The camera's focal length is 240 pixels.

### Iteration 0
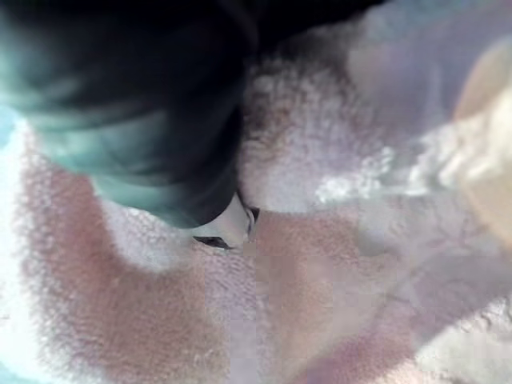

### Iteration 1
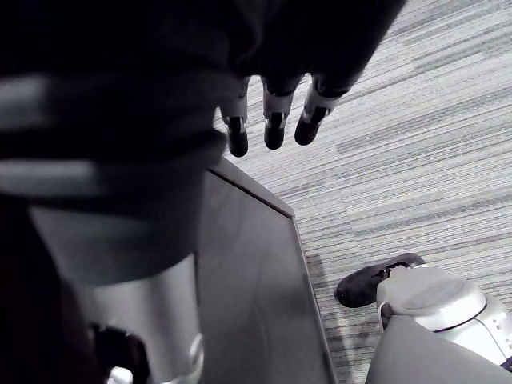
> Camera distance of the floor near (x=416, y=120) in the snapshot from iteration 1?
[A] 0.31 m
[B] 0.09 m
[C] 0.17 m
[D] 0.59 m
D
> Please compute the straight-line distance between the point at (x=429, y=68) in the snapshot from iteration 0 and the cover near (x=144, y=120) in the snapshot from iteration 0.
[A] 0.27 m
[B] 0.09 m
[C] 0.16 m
B
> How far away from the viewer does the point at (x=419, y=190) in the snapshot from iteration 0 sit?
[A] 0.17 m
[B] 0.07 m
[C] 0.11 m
C
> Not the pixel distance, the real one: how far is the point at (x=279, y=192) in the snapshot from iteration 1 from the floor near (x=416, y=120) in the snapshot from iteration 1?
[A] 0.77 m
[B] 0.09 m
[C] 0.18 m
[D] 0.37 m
D
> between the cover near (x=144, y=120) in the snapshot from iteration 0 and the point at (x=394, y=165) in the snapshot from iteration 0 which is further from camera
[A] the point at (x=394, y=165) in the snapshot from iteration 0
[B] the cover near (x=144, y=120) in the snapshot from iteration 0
A
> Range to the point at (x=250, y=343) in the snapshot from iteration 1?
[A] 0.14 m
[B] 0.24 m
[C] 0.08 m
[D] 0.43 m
A
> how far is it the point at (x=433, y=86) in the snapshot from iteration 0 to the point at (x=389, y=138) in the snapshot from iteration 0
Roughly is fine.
0.02 m.
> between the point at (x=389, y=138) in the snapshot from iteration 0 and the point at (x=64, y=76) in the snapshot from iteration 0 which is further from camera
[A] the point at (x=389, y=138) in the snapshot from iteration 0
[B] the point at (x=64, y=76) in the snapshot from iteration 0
A
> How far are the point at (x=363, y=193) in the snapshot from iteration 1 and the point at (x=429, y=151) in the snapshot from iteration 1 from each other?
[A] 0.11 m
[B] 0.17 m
B
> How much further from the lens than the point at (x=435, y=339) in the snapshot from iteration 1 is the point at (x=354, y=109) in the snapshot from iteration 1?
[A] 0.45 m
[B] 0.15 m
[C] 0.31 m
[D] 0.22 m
A
